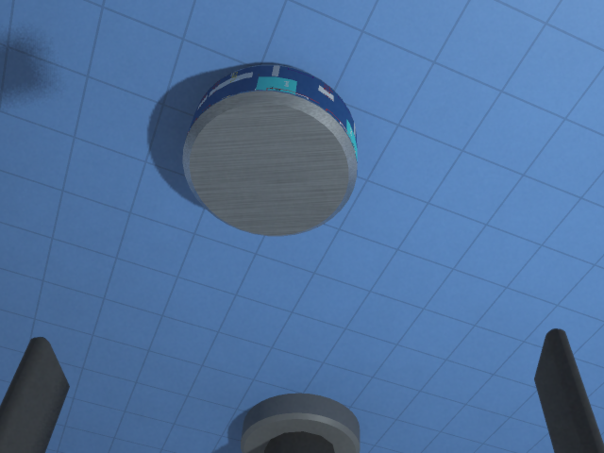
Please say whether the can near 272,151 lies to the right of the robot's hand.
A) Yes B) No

B

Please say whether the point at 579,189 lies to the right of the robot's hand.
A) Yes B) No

A

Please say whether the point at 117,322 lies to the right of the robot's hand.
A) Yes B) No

B

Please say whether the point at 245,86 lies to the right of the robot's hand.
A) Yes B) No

B

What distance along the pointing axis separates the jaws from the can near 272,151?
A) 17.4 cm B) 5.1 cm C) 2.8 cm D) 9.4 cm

A

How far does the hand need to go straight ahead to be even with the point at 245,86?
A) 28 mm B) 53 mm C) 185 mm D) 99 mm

C

